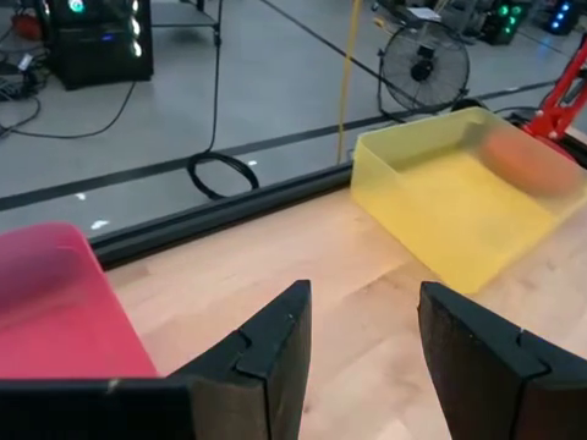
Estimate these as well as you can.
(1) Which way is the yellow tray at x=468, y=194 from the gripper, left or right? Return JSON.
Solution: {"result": "right"}
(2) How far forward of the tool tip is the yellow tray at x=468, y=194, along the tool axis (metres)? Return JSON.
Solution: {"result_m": 0.384}
